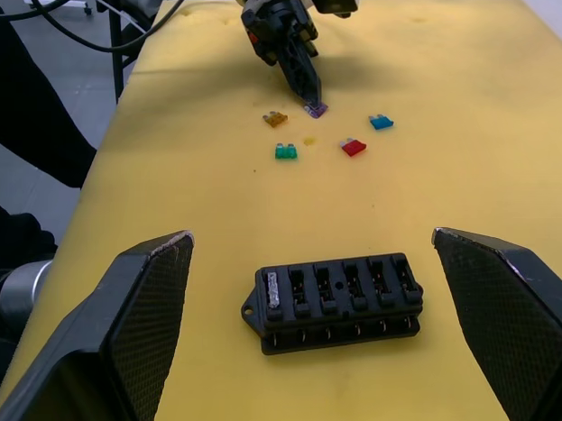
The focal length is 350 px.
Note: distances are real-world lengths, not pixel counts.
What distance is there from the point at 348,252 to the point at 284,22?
0.240m

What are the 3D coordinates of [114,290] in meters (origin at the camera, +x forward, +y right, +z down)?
(0.065, -0.031, 0.015)

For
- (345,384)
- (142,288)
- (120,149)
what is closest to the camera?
(142,288)

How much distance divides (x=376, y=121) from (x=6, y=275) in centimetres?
37.9

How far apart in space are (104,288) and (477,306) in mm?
82

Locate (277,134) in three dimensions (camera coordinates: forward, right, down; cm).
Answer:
(32.7, -0.3, -7.0)

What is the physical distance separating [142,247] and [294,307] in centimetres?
13.1

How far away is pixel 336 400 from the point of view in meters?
0.190

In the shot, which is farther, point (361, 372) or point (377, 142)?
point (377, 142)

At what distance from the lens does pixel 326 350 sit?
0.673 ft

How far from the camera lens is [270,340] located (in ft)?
0.659

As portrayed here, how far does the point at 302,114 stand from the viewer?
13.57 inches

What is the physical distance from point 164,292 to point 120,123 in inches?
12.29

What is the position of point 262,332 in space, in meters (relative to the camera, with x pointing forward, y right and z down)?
(0.200, -0.011, 0.069)

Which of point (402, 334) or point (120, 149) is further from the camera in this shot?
point (120, 149)

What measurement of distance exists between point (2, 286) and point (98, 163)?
0.146 metres

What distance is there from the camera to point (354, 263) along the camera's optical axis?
8.41 inches

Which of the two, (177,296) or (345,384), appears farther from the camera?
(345,384)

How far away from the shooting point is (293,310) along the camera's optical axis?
197mm

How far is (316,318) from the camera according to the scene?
0.195 metres

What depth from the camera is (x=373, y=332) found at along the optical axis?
201 millimetres

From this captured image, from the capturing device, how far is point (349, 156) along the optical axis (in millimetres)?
310

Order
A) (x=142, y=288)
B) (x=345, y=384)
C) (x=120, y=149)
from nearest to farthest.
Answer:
(x=142, y=288) < (x=345, y=384) < (x=120, y=149)
